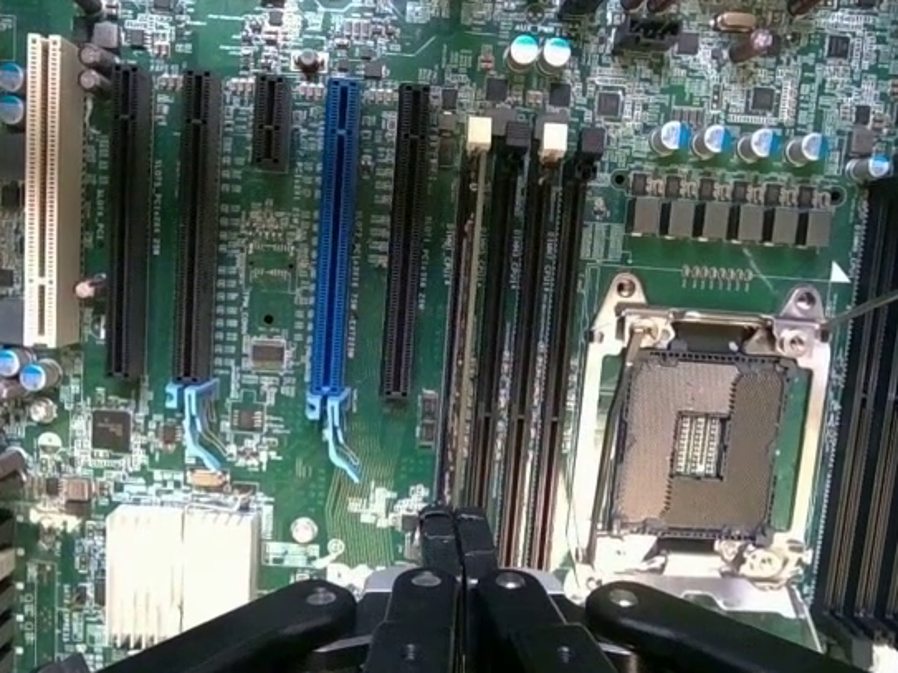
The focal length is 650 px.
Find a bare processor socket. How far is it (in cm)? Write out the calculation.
Location: (705, 435)
Edge pixels: (690, 572), (709, 312)
Size in the image = √((709 − 690)² + (572 − 312)²) = 261 px
Actual size ≈ 8.1 cm
Distance from the camera = focal length × actual size / size in the image = 650 × 8.1 / 261 = 20.2 cm
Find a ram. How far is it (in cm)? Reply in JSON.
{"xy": [468, 318], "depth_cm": 19.6}
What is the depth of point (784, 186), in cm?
19.3
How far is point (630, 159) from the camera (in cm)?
19.2
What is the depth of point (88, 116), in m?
0.188
